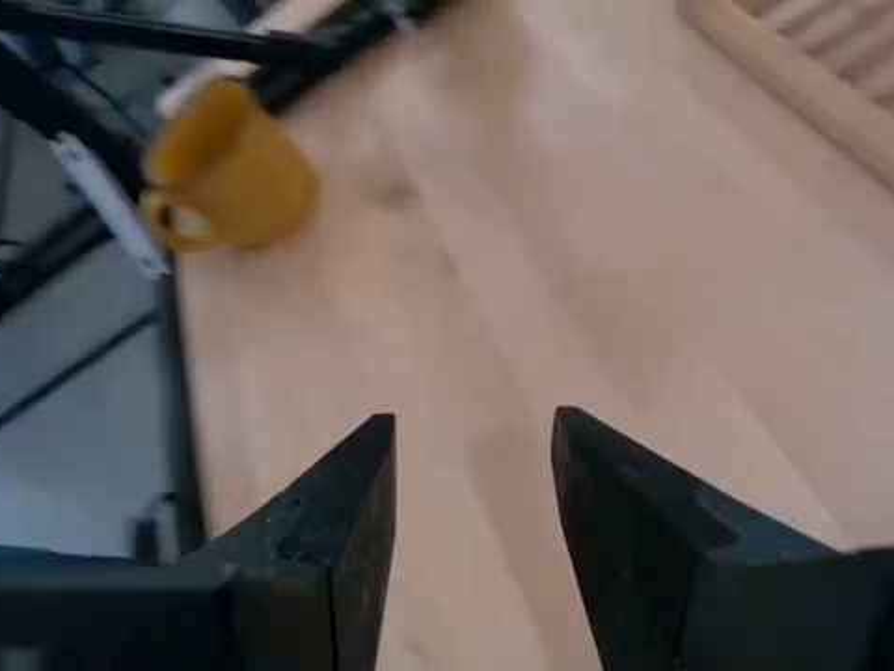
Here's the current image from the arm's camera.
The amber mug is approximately 6 inches in width.
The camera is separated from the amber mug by 18 inches.
